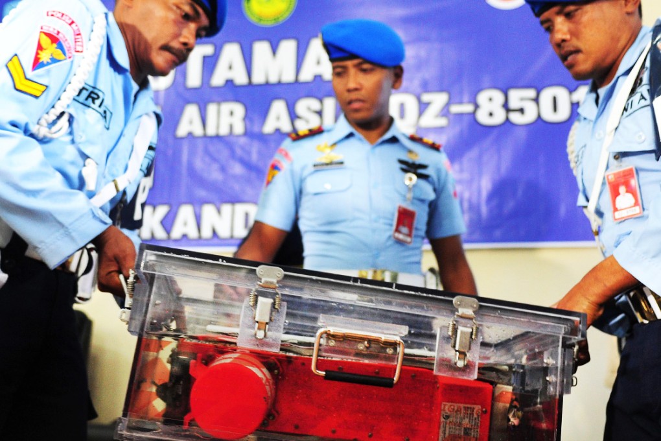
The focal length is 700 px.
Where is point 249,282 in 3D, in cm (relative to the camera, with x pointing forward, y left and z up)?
(115, 13, -10)

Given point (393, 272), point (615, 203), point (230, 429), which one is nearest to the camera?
point (230, 429)

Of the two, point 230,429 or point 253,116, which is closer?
point 230,429

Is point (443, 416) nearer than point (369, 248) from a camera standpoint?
Yes

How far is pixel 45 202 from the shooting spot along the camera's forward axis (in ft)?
4.45

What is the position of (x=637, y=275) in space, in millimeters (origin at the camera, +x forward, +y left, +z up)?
(1359, -598, -106)

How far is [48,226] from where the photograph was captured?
137cm

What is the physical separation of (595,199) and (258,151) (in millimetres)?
1642

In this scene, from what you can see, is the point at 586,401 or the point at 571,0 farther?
the point at 586,401

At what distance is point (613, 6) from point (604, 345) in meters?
1.46

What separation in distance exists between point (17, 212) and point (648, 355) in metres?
1.29

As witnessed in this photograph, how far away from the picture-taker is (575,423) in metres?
2.70

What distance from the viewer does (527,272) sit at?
2.78 m

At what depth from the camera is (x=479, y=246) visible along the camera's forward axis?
9.05 ft

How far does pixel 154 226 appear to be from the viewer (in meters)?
2.97

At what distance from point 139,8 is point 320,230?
0.98 meters

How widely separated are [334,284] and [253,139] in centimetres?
191

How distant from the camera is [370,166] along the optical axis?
2629 millimetres

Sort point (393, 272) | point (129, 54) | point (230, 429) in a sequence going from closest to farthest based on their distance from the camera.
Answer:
1. point (230, 429)
2. point (129, 54)
3. point (393, 272)

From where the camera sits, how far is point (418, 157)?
2701 mm

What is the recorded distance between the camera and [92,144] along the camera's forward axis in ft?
5.34

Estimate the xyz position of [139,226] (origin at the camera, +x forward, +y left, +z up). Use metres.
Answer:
(2.04, 0.56, -0.02)

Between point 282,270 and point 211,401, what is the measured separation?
231 millimetres
